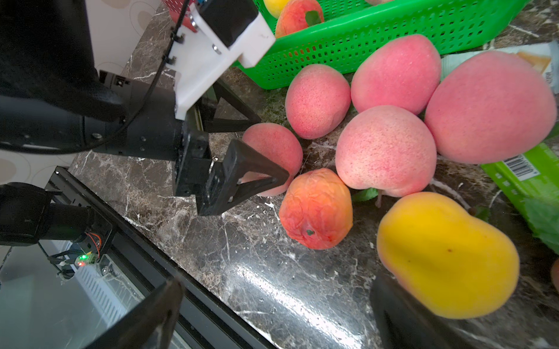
**Question:** What's the depth of the yellow peach at 447,258 in this frame?
**Answer:** 0.126 m

**Question:** Estimate how far from the lens point 121,46 is.
**Answer:** 0.637 m

**Question:** I want to know how far point 484,113 is from the camera.
**Answer:** 0.142 m

**Question:** camera to point 177,249 distance pls
**Answer:** 0.310 m

**Question:** How much more distant than point 103,335 is point 153,210?
**Answer:** 0.296 m

**Question:** Between point 347,162 and point 158,290, which is further from where the shot was taken?
**Answer:** point 347,162

